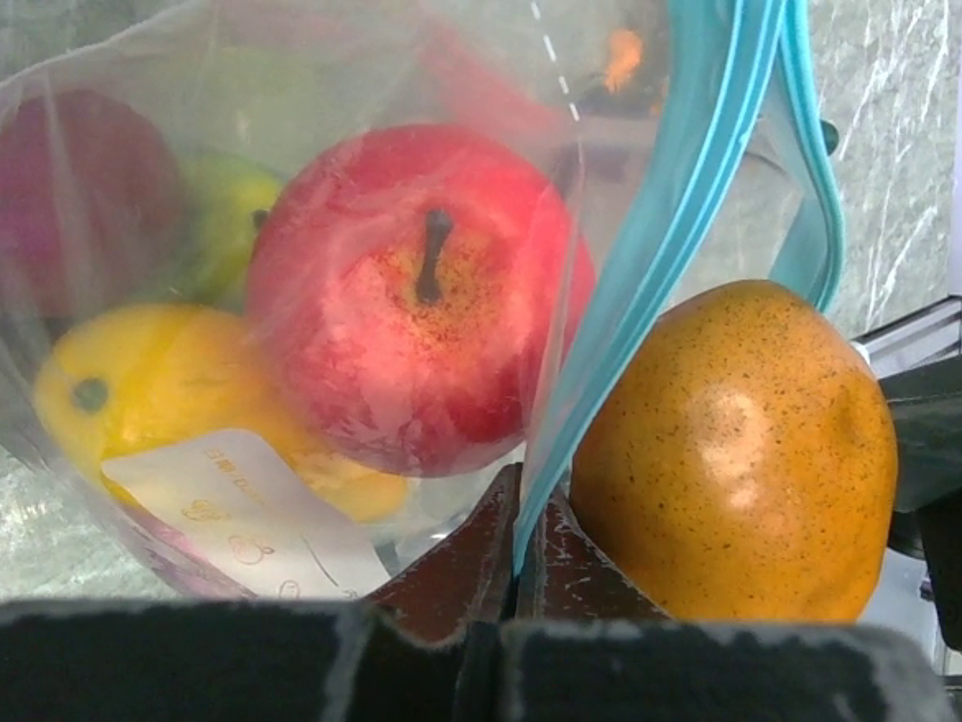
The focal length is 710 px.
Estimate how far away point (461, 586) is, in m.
0.08
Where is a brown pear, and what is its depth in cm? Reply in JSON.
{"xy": [735, 459], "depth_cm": 11.3}
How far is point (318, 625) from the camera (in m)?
0.03
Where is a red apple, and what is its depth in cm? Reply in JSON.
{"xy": [38, 185], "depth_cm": 22.1}
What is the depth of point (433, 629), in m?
0.07
